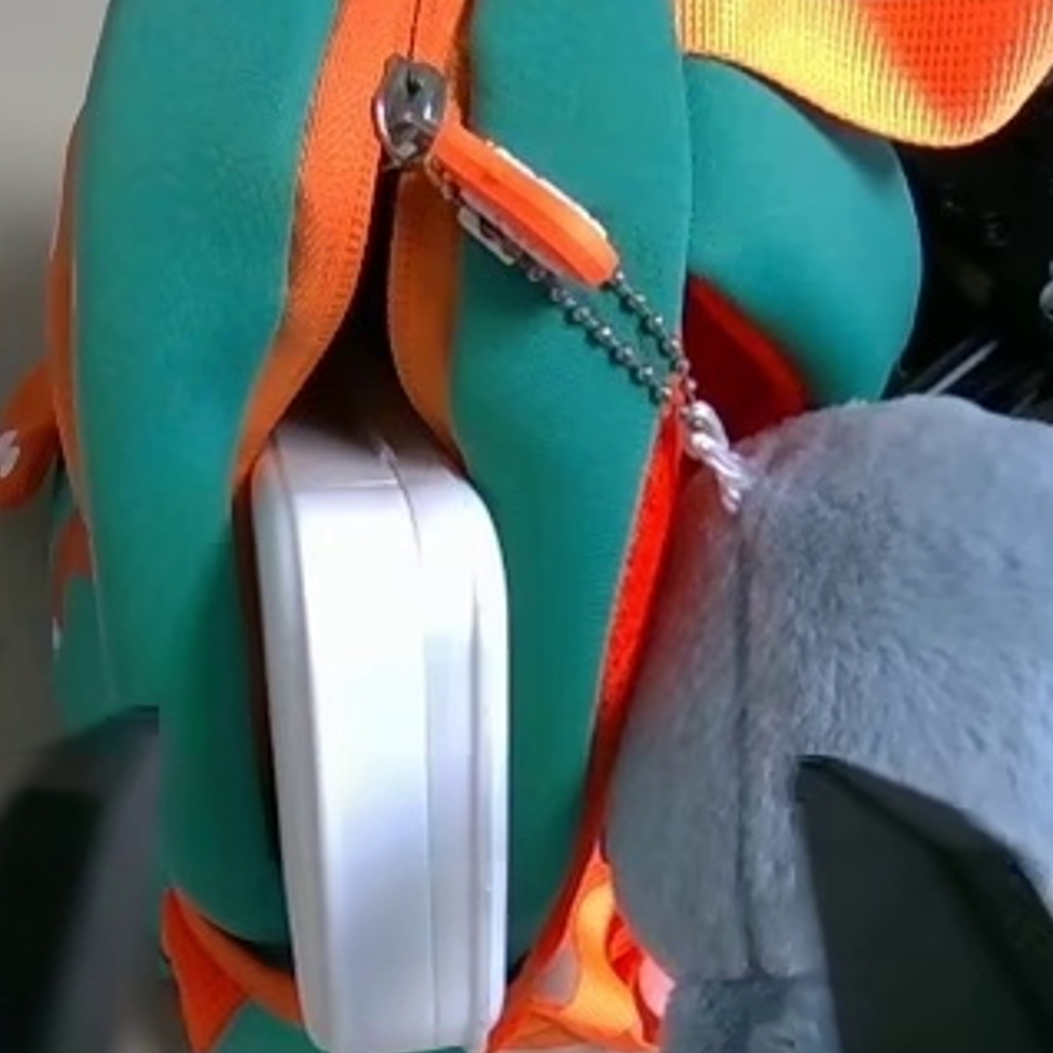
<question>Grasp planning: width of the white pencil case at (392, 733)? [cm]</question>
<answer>3.2</answer>
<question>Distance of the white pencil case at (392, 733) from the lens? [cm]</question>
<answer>17.3</answer>
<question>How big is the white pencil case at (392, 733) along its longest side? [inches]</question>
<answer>3.9</answer>
